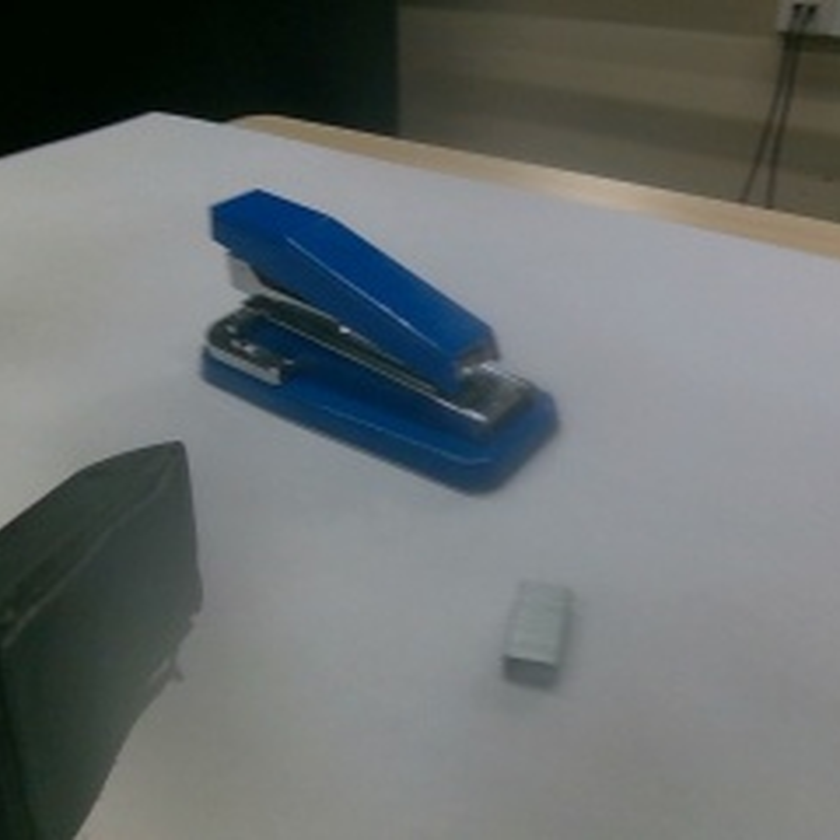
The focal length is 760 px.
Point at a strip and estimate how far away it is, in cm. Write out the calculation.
Pixel: (537, 631)
Opposite edges: (505, 629), (567, 640)
Size in the image = sqrt((567 - 505)^2 + (640 - 629)^2) = 63 px
Actual size ≈ 1.5 cm
Depth = focal length * actual size / size in the image = 760 * 1.5 / 63 = 18.1 cm
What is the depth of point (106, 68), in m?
0.878
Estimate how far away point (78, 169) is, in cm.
48.5
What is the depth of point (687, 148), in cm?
138.7
